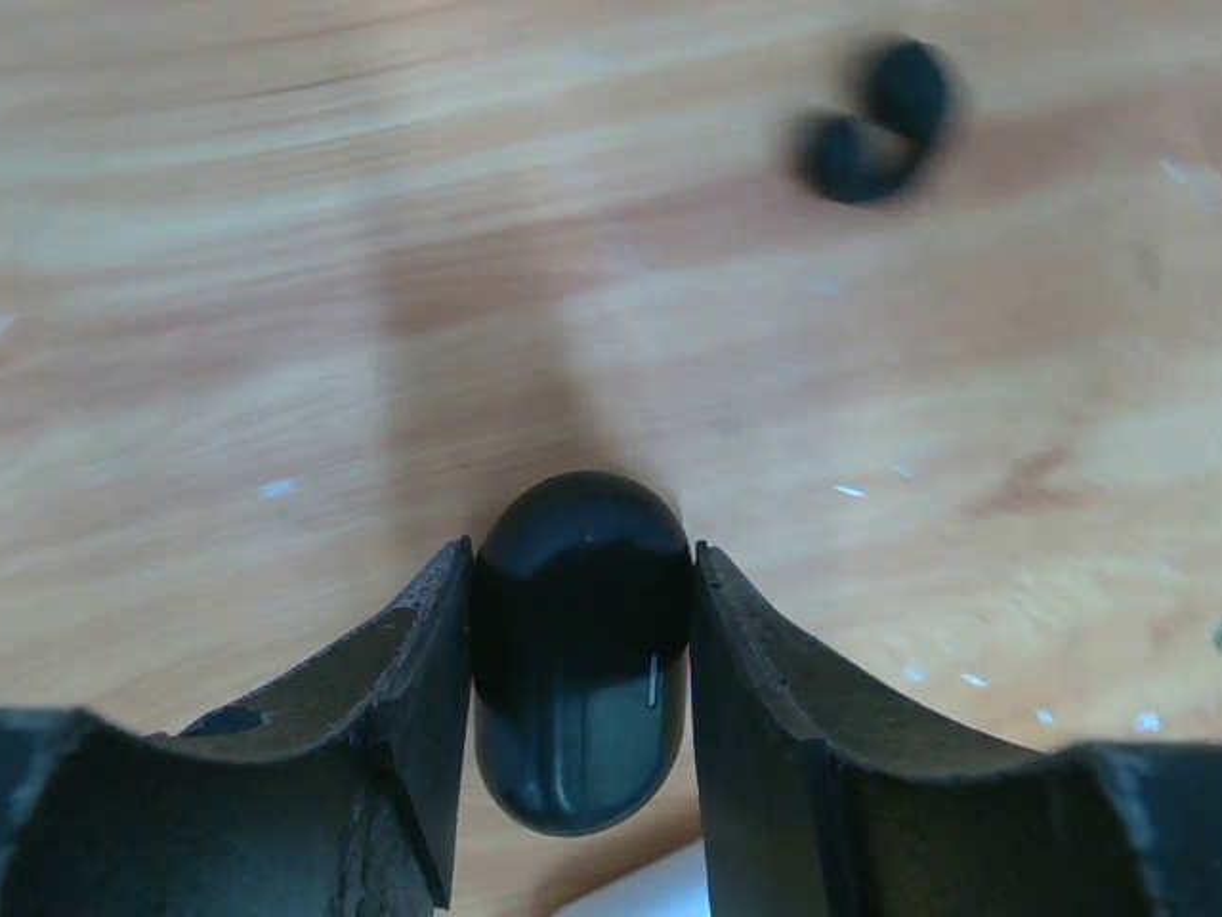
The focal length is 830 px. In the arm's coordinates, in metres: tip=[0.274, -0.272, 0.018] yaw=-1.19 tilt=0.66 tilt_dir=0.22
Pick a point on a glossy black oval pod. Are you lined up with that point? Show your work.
Glossy black oval pod: pixel (581, 577)
Where the gripper would land, going straight down: (585, 563)
Offset right in the picture ≈ -0.004 m
Offset up in the picture ≈ 0.005 m
Picture right, in the arm's axes = (cos(yaw), sin(yaw)) = (cos(-1.19), sin(-1.19)) = (0.372, -0.928)
Picture up, in the arm's axes = (-sin(yaw), cos(yaw)) = (0.928, 0.372)
Move = offset right × picture right + offset up × picture up = -0.004 × (0.372, -0.928) + 0.005 × (0.928, 0.372) = (0.003, 0.006) m
Target = tip + move = (0.274, -0.272) + (0.003, 0.006) = (0.277, -0.266) m
Distance to move = √(0.003² + 0.006²) = 0.007 m
Lined up (within 0.02 m)? 0.007 < 0.02, so yes
